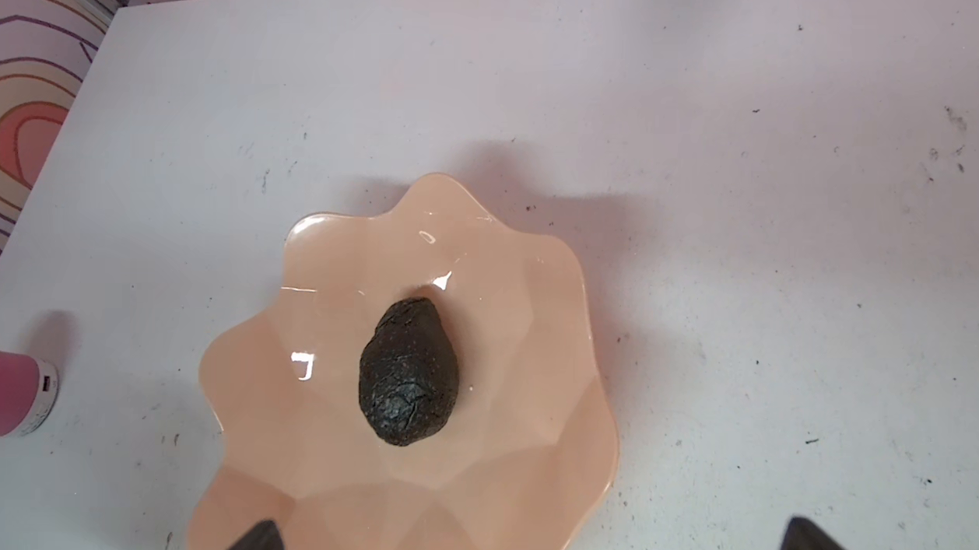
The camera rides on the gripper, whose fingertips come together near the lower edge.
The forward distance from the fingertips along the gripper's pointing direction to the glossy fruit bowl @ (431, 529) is fourteen centimetres.
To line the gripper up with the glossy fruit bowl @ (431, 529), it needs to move five centimetres left.
